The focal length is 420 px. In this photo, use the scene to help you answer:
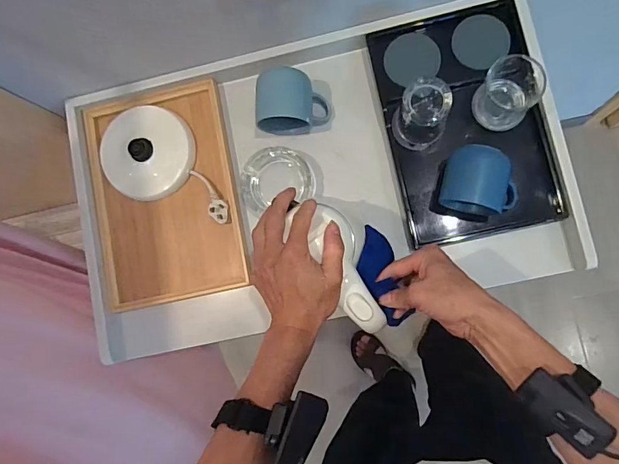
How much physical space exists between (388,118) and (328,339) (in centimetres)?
96.2

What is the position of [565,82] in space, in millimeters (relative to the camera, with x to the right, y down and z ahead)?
(834, -489, 1302)

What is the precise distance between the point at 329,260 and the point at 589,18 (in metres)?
1.209

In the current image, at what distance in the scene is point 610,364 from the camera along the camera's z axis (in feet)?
4.513

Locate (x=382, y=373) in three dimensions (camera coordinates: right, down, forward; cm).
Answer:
(25.2, 48.9, 142.6)

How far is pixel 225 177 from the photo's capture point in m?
0.681

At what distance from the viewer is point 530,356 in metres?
0.365

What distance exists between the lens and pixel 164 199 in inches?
27.97

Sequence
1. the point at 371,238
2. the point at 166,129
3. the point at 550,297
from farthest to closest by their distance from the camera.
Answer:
the point at 550,297, the point at 166,129, the point at 371,238

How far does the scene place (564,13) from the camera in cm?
116.7

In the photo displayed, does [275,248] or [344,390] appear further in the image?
[344,390]

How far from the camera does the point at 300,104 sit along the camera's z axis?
0.612 m

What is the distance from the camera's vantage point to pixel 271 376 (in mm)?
404

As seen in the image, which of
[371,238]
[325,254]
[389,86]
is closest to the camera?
[325,254]

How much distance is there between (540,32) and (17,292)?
1500 mm

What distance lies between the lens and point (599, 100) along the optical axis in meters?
1.262

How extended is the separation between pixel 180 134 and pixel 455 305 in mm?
518

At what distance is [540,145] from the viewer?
594mm

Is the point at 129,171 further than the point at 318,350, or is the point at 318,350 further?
the point at 318,350

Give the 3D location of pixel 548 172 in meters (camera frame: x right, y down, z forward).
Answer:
(0.354, -0.088, 0.594)

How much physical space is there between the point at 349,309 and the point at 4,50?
55.1 cm

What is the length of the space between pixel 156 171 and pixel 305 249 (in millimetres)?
391

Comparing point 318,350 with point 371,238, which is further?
point 318,350
